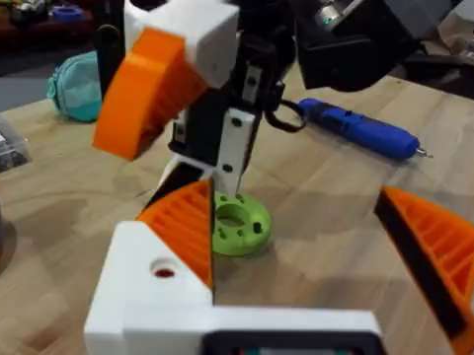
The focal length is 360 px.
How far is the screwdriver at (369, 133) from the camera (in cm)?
50.9
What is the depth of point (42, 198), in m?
0.383
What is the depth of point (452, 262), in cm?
12.3
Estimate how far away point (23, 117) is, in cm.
51.8
